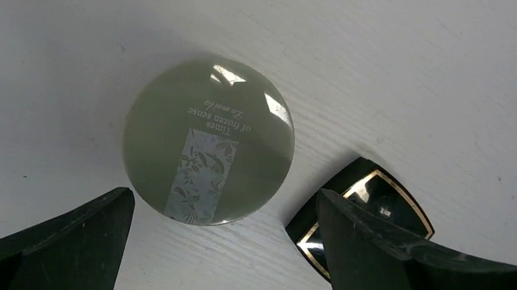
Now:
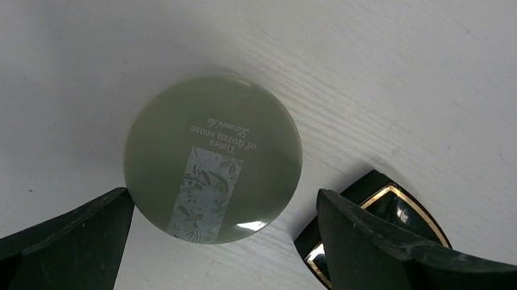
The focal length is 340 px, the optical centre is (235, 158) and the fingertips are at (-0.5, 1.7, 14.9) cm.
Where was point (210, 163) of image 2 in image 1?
[206, 144]
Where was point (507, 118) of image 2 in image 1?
[482, 108]
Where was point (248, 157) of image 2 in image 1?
[243, 139]
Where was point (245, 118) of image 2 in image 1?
[240, 101]
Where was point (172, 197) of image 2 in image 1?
[170, 178]
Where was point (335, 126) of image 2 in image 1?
[324, 115]
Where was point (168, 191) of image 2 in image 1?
[165, 172]
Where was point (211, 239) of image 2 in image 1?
[207, 221]
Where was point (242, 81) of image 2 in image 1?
[237, 65]
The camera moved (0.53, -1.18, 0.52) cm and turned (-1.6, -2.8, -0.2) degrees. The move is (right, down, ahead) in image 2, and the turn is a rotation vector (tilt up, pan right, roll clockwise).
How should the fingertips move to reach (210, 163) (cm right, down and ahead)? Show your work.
Same point in image 1: (206, 144)
Lens distortion: small
Without the rotation = (206, 144) rotated by (1.6, 2.8, 0.2) degrees = (223, 134)
Shift in y = 134 - 163 = -29 px
Pixels from centre = 134 - 158 = -24 px
Depth = (focal length × move down - pixels from centre × move ahead) / shift = (340 × (-1.18) - (-24) × 0.52) / (-29) = (-401.2 - (-12.48)) / (-29) = -388.72 / (-29) = 13.4 cm
Right of the camera = (x - centre x) × depth / focal length = (210 - 235) × 13.4 / 340 = -1.0 cm
Down from the camera = (y - centre y) × depth / focal length = (163 - 158) × 13.4 / 340 = 0.2 cm
From the fingertips = (right, down, depth) - fingertips = (-1.0, 0.2, 13.4) - (-0.5, 1.7, 14.9) = (-0.5, -1.5, -1.5) cm
Is that point where the fingertips would close? no
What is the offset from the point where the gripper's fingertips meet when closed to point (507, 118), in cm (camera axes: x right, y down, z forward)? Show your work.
Same point in image 1: (482, 108)
Lens distortion: small
Without the rotation = (482, 108) rotated by (1.6, 2.8, 0.2) degrees = (510, 97)
Shift in y = 97 - 118 = -21 px
Pixels from centre = 97 - 158 = -61 px
Depth = (focal length × move down - pixels from centre × move ahead) / shift = (340 × (-1.18) - (-61) × 0.52) / (-21) = (-401.2 - (-31.72)) / (-21) = -369.48 / (-21) = 17.6 cm
Right of the camera ≈ 14.3 cm
Down from the camera ≈ -2.1 cm
From the fingertips = (right, down, depth) - fingertips = (14.3, -2.1, 17.6) - (-0.5, 1.7, 14.9) = (14.8, -3.8, 2.7) cm
Is that point where the fingertips would close? no
